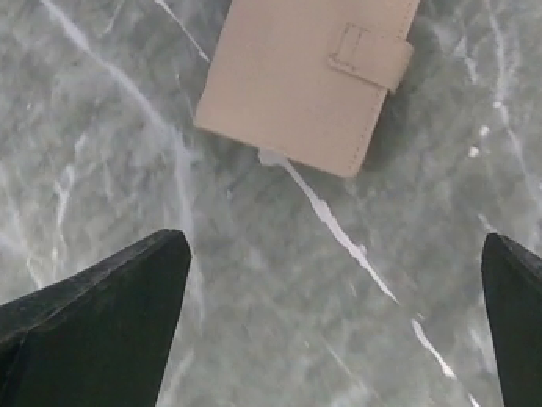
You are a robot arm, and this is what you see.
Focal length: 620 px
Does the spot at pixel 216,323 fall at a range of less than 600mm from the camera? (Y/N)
Y

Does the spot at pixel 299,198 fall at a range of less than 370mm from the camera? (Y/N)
Y

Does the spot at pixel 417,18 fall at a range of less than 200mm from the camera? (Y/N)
N

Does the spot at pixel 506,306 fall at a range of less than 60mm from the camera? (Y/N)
N

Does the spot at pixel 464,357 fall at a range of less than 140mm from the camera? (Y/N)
N

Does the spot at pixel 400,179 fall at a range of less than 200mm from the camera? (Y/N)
N

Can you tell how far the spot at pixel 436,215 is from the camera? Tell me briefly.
The distance between the lens and the spot at pixel 436,215 is 268mm.

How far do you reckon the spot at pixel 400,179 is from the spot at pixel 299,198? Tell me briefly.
Between the spot at pixel 400,179 and the spot at pixel 299,198, the distance is 46mm.

